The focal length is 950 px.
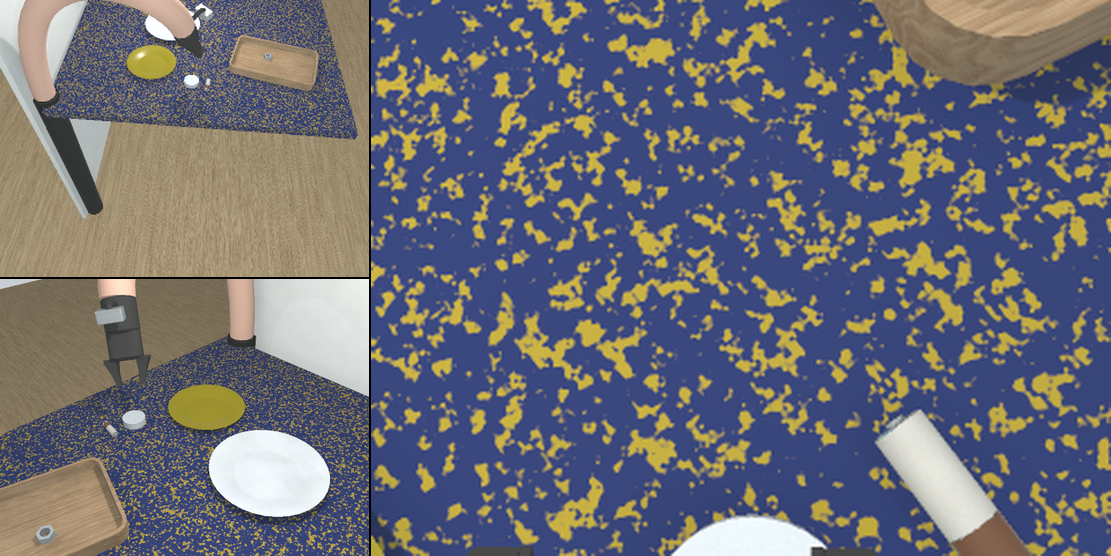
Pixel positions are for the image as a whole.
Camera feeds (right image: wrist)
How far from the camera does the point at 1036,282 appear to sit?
0.849 ft

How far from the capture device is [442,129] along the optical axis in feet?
0.89

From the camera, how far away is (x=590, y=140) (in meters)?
0.27

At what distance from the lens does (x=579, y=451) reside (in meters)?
0.25

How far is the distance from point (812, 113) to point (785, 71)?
0.01 m

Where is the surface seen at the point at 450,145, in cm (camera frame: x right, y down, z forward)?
(-8.5, -3.9, 27.1)

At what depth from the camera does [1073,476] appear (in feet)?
0.82

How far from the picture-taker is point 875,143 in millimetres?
268

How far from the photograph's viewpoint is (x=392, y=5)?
0.28 m

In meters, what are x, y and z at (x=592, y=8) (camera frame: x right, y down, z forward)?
(-0.044, -0.080, 0.278)

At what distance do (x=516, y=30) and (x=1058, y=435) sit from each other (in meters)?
0.19

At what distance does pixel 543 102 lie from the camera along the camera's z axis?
0.895ft
